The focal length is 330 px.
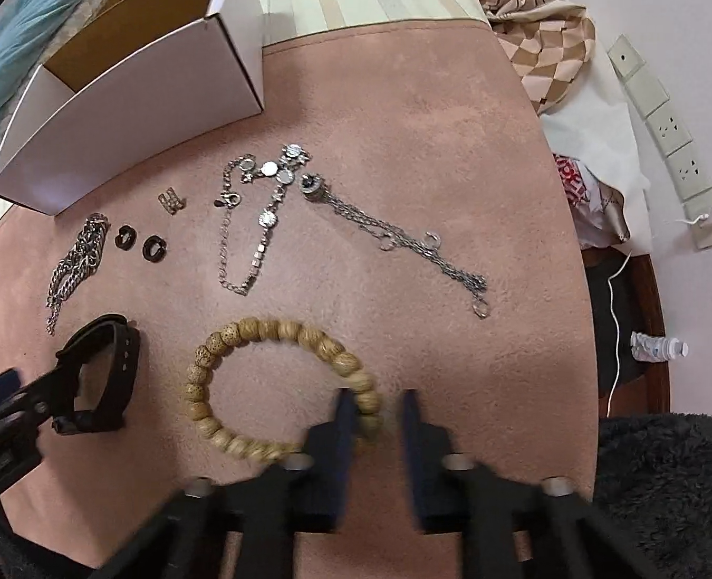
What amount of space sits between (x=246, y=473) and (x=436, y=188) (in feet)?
0.510

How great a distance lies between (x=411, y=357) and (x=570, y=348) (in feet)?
0.251

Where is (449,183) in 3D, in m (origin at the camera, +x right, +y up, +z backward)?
(0.042, 0.049, -0.139)

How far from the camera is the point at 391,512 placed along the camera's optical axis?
0.389 feet

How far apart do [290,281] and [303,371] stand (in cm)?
3.8

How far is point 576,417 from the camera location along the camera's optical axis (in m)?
0.119

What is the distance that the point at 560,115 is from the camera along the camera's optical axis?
0.447m

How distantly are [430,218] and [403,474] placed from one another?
11.1 centimetres

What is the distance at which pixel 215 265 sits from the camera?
14.0 cm

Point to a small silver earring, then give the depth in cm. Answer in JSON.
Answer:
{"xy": [171, 201], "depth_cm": 14.8}

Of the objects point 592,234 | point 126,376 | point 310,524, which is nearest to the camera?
point 310,524

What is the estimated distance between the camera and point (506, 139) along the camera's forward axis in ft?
0.465

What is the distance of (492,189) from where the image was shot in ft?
0.452

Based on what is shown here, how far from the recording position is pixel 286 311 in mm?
135

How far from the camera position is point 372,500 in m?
0.120

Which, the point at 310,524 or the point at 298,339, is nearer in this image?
the point at 310,524

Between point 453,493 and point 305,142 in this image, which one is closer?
point 453,493

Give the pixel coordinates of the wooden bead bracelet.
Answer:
(284, 385)

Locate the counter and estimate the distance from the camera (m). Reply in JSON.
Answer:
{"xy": [431, 132], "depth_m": 0.144}

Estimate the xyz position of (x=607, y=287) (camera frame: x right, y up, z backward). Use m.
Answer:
(0.511, 0.016, -0.521)
